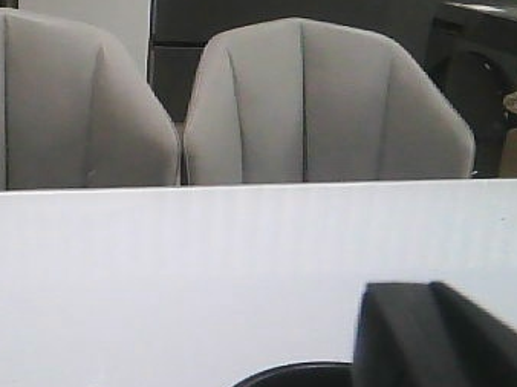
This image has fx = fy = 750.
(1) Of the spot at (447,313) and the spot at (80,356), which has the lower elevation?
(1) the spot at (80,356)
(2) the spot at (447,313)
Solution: 1
